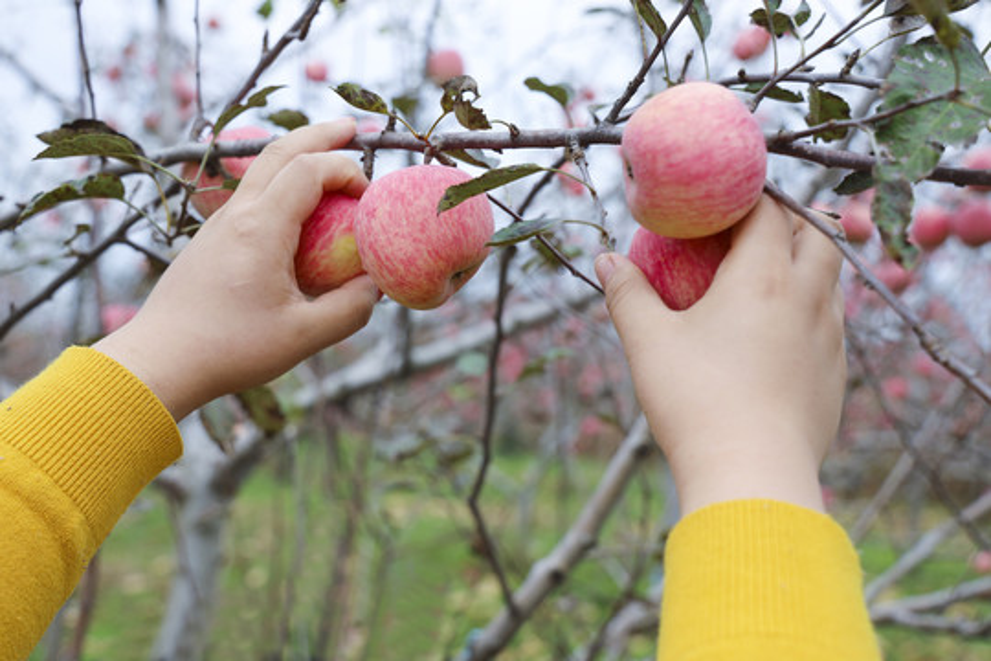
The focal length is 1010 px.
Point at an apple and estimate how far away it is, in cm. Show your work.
Position in the image: (692, 160)
Opposite edges: (672, 235), (712, 83)
Size in the image = √((712 - 672)² + (235 - 83)²) = 157 px
Real size ≈ 7.0 cm
Depth = focal length · real size / size in the image = 1010 · 7.0 / 157 = 45.0 cm
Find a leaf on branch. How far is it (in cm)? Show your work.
Position in the image: (90, 142)
Opposite edges: (39, 136), (144, 151)
Size in the image = √((144 - 39)² + (151 - 136)²) = 106 px
Real size ≈ 5.7 cm
Depth = focal length · real size / size in the image = 1010 · 5.7 / 106 = 54.3 cm
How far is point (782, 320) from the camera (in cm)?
42.6
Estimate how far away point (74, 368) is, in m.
0.500
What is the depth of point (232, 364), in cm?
50.6
